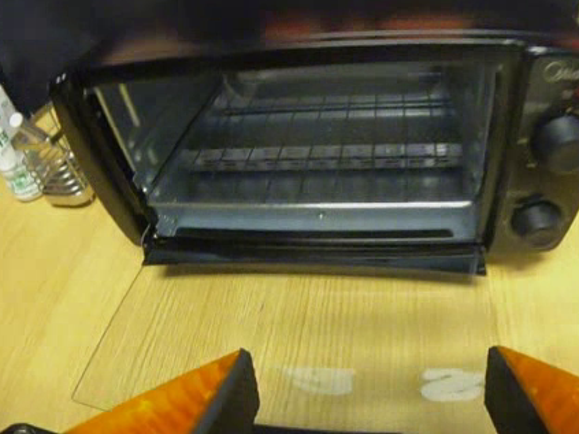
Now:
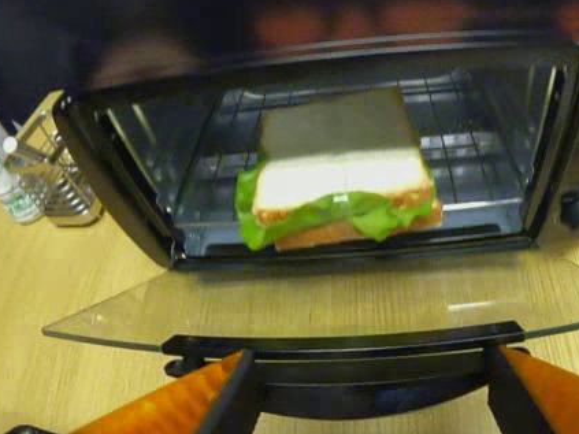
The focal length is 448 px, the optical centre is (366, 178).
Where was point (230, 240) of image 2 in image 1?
[200, 224]
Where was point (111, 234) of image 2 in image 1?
[99, 216]
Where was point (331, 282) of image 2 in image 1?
[289, 275]
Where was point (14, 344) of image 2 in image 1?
out of view
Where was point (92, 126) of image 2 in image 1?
[81, 103]
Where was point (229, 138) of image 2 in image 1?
[215, 136]
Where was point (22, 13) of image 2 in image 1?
[48, 10]
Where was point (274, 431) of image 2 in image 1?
hidden
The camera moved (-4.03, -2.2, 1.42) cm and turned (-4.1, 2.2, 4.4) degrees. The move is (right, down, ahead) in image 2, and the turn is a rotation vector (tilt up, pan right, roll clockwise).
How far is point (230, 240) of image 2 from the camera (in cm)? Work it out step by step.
Same point in image 1: (200, 224)
Lens distortion: too large to triangulate
Depth ≈ 30.8 cm
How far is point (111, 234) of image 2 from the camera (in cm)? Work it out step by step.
Same point in image 1: (99, 216)
Lens distortion: too large to triangulate
Depth ≈ 36.6 cm
